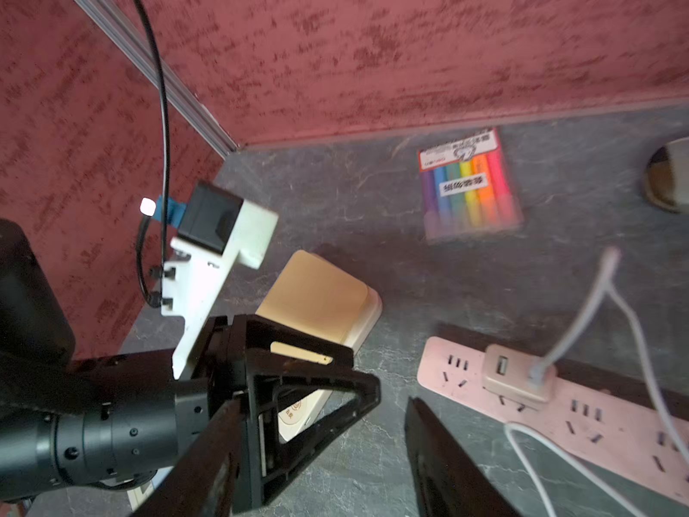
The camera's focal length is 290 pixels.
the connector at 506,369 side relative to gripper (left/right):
Right
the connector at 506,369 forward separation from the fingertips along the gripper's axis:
84 millimeters
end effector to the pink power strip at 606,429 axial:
65 millimeters
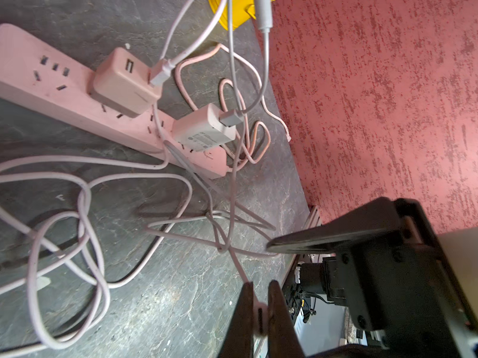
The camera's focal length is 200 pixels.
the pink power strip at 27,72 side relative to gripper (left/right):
Left
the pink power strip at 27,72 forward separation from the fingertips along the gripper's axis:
97 millimeters
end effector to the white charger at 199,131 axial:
157 millimeters
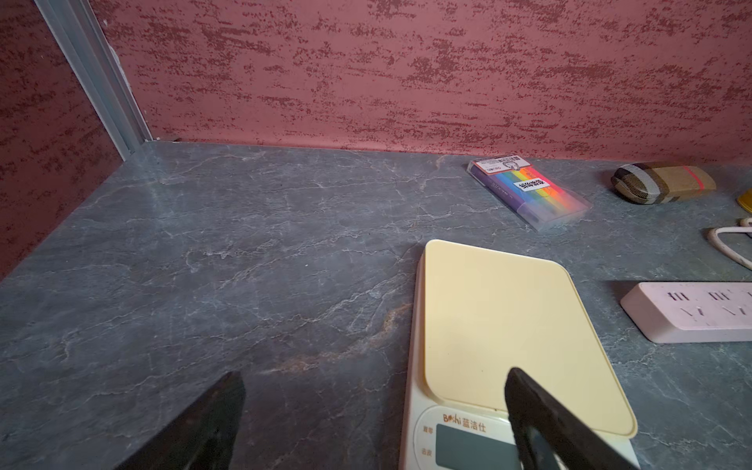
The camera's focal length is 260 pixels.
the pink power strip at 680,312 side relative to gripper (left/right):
Right
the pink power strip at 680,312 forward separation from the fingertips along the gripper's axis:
106 millimeters
